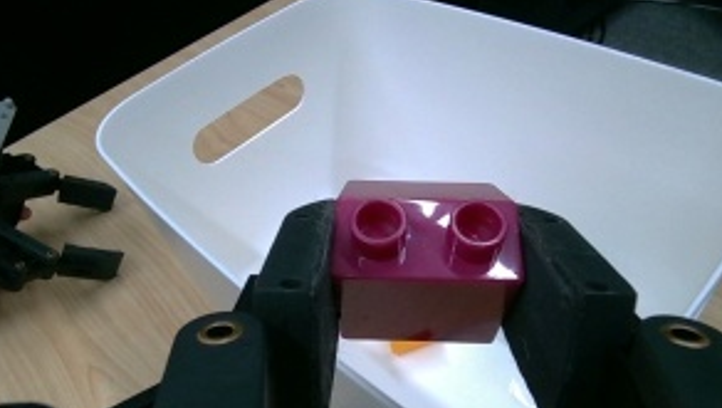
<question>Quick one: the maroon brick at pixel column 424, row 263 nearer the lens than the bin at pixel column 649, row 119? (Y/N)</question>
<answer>Y</answer>
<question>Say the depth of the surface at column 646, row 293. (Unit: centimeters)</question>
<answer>It's 28.2 centimeters away.</answer>
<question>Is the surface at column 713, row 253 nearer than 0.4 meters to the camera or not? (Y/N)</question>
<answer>Y</answer>
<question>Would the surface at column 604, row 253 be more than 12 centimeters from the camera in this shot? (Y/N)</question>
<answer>Y</answer>
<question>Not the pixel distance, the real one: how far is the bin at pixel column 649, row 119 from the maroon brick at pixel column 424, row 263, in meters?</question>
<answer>It comes to 0.190 meters.</answer>
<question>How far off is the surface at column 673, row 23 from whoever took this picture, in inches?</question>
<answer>Approximately 68.0 inches.</answer>
